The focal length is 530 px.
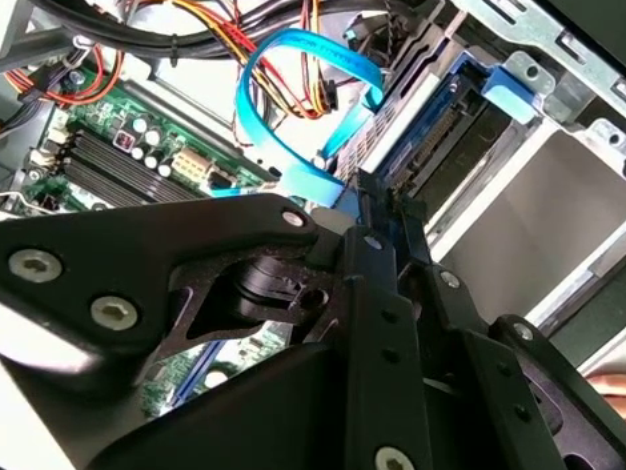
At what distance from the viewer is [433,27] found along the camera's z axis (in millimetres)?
227

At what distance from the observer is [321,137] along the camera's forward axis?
1.060 feet

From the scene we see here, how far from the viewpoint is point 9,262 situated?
7.2 cm

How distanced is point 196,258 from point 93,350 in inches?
1.06

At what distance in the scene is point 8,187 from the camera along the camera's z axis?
0.351m

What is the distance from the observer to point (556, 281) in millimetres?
185

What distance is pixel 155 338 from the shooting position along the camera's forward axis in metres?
0.072

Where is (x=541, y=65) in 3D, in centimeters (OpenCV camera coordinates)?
(6.9, -5.1, 15.5)

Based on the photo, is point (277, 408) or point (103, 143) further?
point (103, 143)

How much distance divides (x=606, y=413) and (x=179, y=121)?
0.928 ft

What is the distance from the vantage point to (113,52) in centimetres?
30.4

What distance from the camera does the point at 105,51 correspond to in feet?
0.994

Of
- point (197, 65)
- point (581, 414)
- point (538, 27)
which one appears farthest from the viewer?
point (197, 65)

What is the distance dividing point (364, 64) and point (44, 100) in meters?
0.207

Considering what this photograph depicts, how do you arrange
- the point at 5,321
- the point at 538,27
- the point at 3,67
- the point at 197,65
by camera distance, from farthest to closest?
the point at 197,65 → the point at 3,67 → the point at 538,27 → the point at 5,321

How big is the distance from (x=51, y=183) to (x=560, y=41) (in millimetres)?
311

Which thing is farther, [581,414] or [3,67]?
[3,67]

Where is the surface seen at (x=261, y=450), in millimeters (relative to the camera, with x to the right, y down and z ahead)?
(-7, 28, 68)

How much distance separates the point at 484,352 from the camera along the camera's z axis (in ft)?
0.306

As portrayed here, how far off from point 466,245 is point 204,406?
0.265m

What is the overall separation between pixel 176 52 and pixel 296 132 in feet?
0.292

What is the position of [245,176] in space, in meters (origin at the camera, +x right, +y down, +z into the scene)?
(-0.041, -0.036, 0.331)

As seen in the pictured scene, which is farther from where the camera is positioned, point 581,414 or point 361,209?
point 361,209
